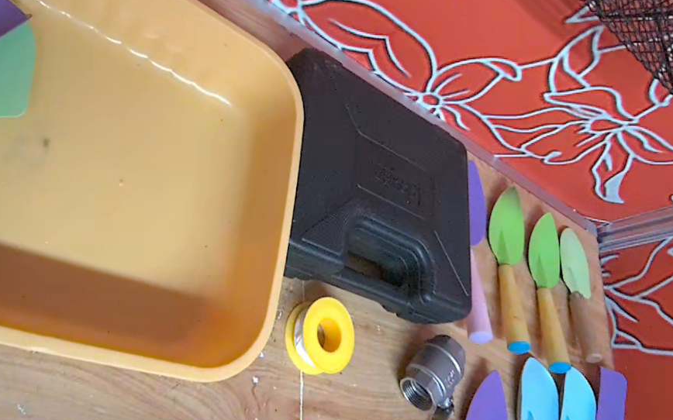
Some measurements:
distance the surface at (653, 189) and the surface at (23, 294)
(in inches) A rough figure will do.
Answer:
approx. 33 inches
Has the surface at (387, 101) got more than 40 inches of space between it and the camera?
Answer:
no
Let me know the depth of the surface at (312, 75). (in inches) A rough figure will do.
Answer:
approx. 18 inches
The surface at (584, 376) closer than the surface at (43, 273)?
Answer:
no
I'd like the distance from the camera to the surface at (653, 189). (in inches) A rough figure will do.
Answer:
approx. 32 inches
